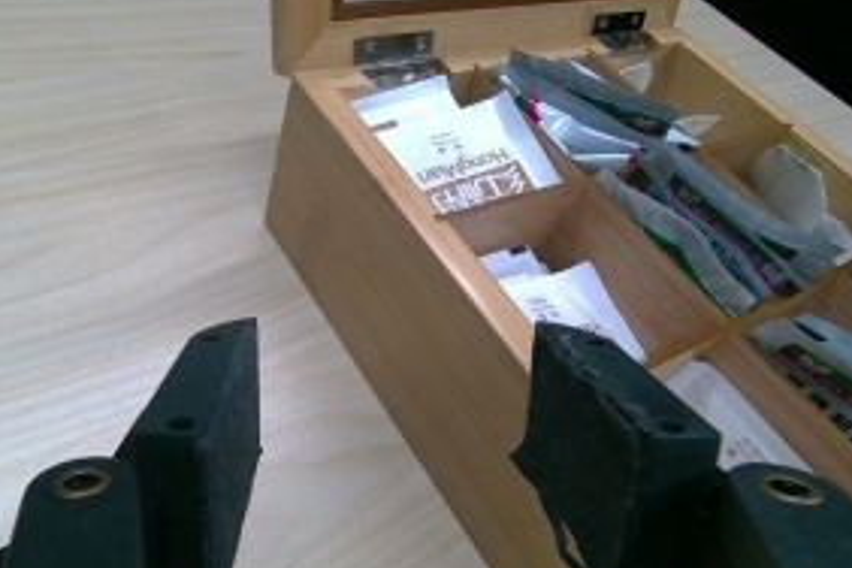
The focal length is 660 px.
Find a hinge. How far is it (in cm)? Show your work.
Location: (397, 61)
Edge pixels: (392, 34), (398, 85)
Size in pixels = sqrt((398 - 392)^2 + (85 - 34)^2) = 51 px
Real size: about 2.0 cm
Distance = focal length * real size / size in pixels = 660 * 2.0 / 51 = 25.9 cm
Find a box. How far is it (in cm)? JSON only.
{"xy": [433, 327], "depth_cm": 20.5}
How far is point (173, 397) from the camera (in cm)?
8.3
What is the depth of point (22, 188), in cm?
27.2
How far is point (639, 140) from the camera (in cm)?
25.3
